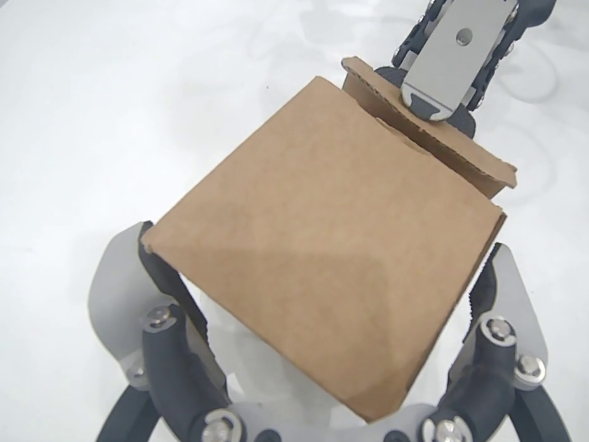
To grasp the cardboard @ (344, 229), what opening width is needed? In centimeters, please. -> 8.7 centimeters
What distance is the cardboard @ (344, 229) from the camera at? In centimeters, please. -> 9.6 centimeters
